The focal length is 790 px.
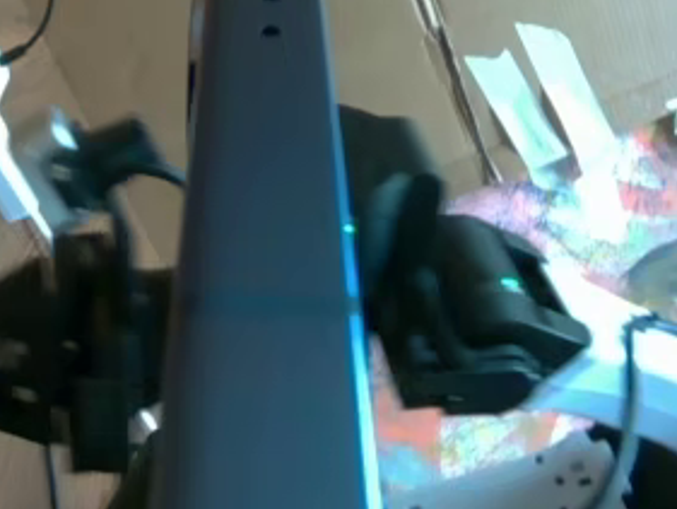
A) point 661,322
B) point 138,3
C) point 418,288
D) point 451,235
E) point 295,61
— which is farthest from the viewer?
point 138,3

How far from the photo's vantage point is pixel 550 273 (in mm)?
392

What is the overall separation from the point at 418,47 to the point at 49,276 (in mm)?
724

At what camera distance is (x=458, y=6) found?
3.044 ft

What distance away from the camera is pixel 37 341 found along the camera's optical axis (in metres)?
0.28

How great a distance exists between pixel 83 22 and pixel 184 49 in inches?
4.93

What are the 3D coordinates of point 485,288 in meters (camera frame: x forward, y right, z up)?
(0.339, 0.059, -0.013)

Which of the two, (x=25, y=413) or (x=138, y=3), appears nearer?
(x=25, y=413)

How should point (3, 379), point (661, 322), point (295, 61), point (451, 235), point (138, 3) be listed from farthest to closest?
point (138, 3) > point (661, 322) > point (451, 235) > point (3, 379) > point (295, 61)

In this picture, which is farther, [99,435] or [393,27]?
[393,27]

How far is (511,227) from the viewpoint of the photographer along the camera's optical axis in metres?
1.07

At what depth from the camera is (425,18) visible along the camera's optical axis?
92.8 cm

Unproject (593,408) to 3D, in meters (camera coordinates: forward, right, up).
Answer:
(0.412, 0.121, -0.074)

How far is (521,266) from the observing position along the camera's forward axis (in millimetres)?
376

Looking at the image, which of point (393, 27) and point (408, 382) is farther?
point (393, 27)

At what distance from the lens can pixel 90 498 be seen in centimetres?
59.9

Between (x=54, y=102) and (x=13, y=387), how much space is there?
0.62 meters

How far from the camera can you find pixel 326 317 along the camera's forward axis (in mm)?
71

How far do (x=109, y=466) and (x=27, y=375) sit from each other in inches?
1.87

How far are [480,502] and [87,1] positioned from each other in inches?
26.99

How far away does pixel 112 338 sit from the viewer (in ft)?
0.93

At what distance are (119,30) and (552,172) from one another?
0.57 meters

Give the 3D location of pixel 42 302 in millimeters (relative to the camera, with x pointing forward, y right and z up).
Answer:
(284, -112, -19)
